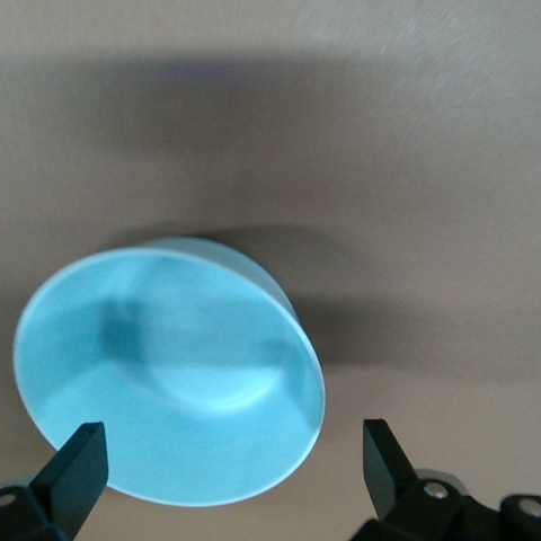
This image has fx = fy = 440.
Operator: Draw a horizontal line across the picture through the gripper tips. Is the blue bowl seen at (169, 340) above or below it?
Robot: above
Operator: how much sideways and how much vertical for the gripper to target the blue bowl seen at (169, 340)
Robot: left: 1.3 in / up: 0.8 in
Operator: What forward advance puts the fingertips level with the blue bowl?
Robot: roughly 1.9 in
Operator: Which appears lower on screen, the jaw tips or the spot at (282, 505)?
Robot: the spot at (282, 505)
